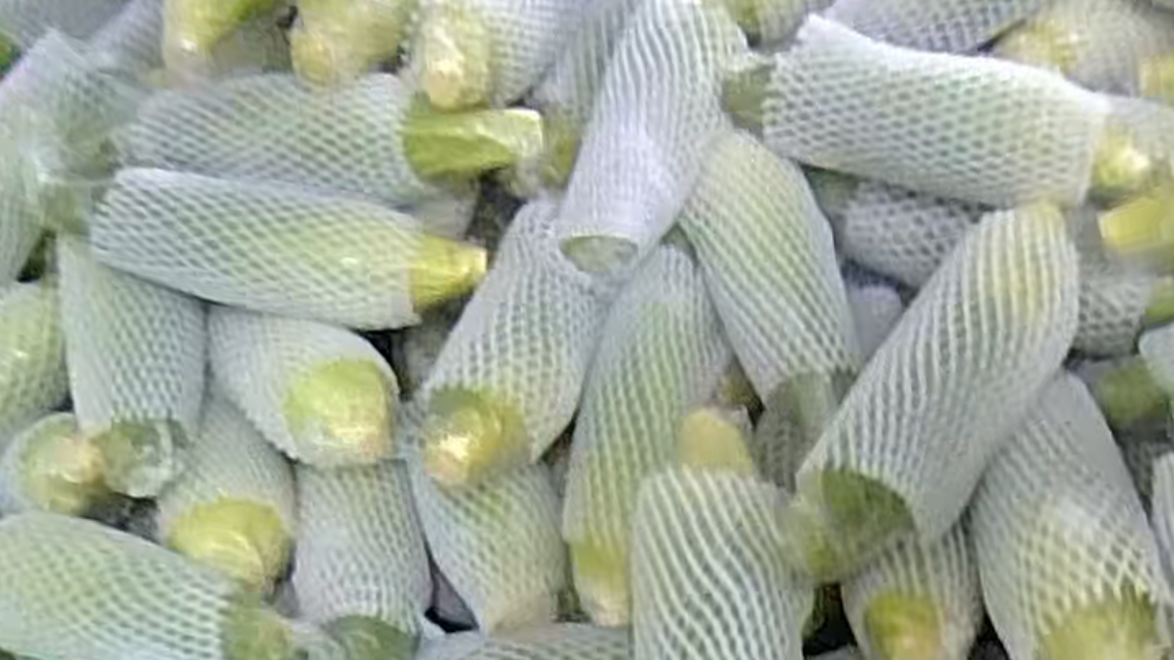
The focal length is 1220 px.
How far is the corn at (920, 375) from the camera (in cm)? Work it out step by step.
Endpoints: (1060, 211), (813, 577)
Actual size ~ 21.3 cm
Size in the image = sqrt((1060 - 813)**2 + (577 - 211)**2) = 442 px
Distance from the camera = focal length * actual size / size in the image = 1220 * 21.3 / 442 = 58.8 cm
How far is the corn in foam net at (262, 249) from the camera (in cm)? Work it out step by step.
Endpoints: (90, 212), (472, 287)
Actual size ~ 21.6 cm
Size in the image = sqrt((472 - 90)**2 + (287 - 212)**2) = 389 px
Distance from the camera = focal length * actual size / size in the image = 1220 * 21.6 / 389 = 67.7 cm
